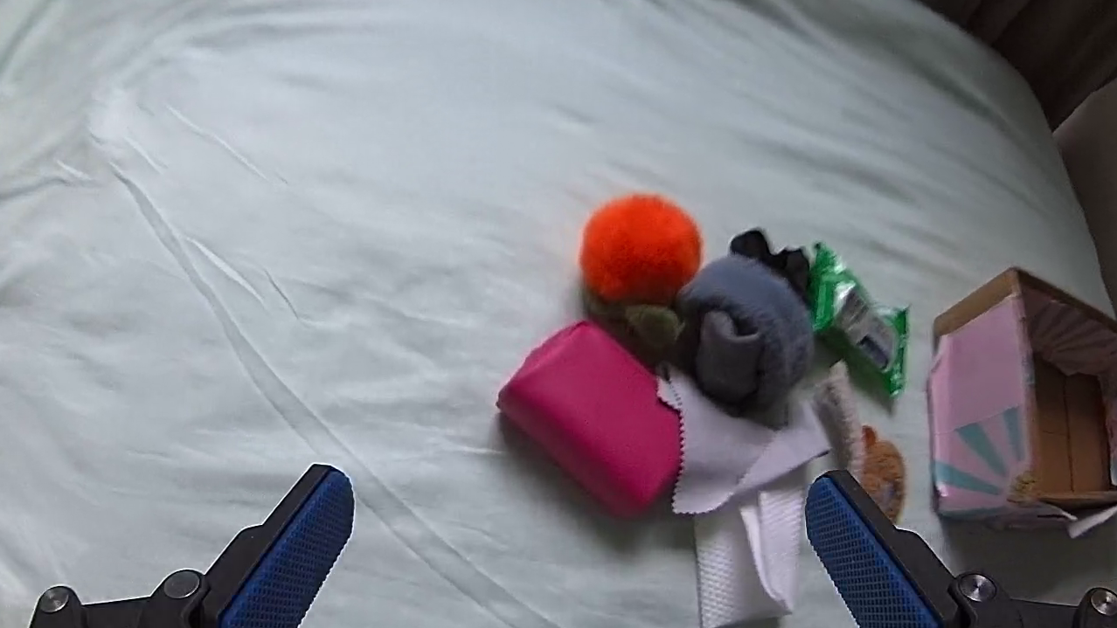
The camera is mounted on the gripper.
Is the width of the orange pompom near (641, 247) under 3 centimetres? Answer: nope
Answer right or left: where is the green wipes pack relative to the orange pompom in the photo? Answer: right
